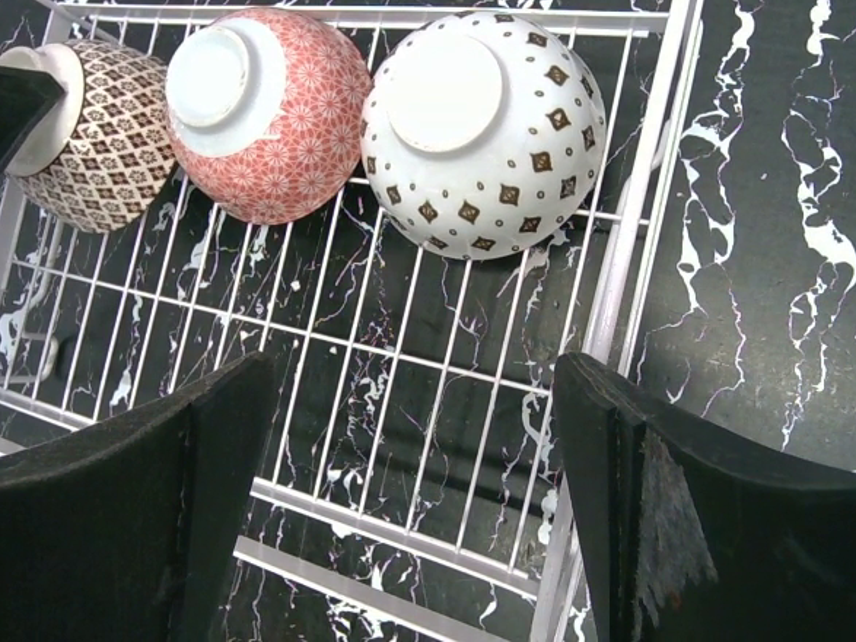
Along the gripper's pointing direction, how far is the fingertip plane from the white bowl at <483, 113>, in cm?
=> 10.9
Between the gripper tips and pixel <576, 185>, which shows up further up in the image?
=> pixel <576, 185>
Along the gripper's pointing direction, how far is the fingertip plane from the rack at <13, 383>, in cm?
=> 14.9
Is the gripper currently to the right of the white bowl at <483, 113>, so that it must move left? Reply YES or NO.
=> NO
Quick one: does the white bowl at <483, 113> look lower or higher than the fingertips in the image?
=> higher
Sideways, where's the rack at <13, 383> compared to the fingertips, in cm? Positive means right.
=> -31.9
